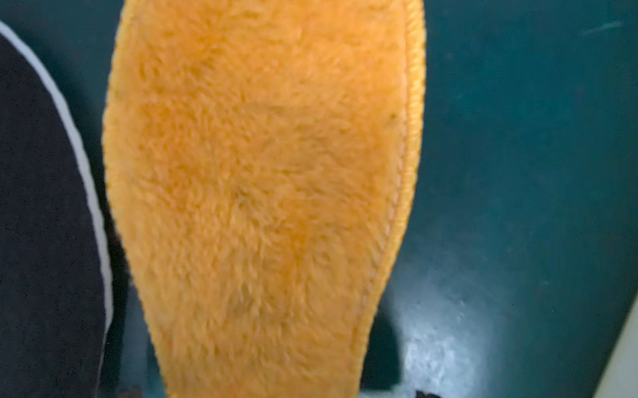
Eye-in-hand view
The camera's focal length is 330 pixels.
The depth of point (14,347) is 8.4 centimeters.
The distance between the lens and point (353,315) is 8.4 centimeters.
Point (183,152) sits 7.7 centimeters from the camera.
